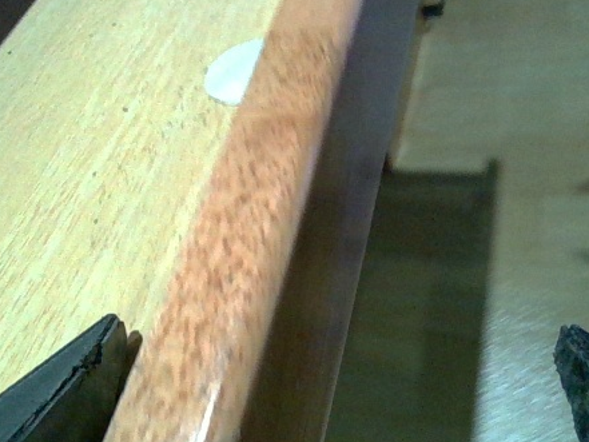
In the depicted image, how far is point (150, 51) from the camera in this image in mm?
168

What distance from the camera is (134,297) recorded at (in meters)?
0.114

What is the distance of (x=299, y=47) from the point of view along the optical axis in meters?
0.108

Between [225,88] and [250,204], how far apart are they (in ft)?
0.214

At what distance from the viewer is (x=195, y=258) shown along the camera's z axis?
0.087 meters

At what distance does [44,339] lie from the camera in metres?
0.116

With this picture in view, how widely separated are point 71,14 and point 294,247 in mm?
162

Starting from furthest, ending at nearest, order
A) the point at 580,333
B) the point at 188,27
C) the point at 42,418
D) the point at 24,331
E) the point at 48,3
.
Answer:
the point at 48,3, the point at 188,27, the point at 24,331, the point at 580,333, the point at 42,418

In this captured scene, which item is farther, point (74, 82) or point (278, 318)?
point (74, 82)

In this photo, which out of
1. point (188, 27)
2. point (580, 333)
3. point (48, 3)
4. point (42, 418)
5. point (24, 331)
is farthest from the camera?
point (48, 3)

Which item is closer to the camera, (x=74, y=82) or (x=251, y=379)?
(x=251, y=379)

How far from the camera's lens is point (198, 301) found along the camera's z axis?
0.269 feet

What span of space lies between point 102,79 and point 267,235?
0.110m

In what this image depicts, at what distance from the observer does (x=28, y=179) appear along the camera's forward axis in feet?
0.496

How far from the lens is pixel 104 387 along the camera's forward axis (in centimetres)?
8.9

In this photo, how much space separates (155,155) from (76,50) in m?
0.073

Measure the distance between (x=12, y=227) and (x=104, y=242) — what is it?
3.3cm

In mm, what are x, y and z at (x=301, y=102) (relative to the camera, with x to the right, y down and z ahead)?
(1, -22, 100)

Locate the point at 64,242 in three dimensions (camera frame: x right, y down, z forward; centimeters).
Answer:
(-5.7, 0.5, 13.1)

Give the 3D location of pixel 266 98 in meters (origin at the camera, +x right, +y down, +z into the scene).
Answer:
(-0.005, -0.024, 0.103)

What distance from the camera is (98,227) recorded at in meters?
0.130

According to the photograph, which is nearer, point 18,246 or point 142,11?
point 18,246

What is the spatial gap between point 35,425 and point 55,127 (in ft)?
0.368
